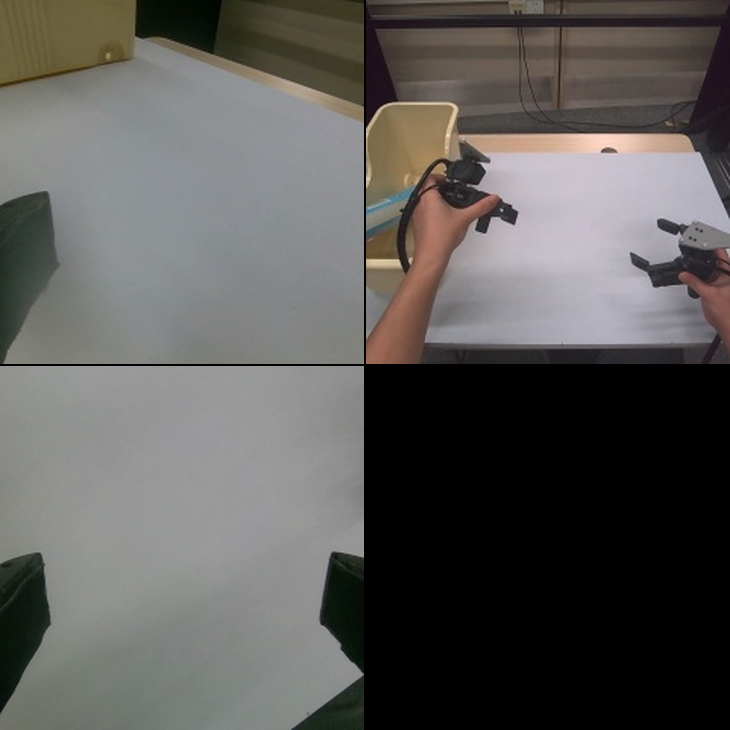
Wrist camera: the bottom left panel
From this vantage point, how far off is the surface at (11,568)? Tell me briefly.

Relative to the camera, the surface at (11,568) sits at a depth of 0.081 m.

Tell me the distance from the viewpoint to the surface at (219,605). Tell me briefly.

From the viewpoint of this photo, the surface at (219,605) is 0.285 m away.

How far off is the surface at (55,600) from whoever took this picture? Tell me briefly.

Seen from the camera, the surface at (55,600) lies at a depth of 0.236 m.

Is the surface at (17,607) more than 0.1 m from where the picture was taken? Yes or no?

No.

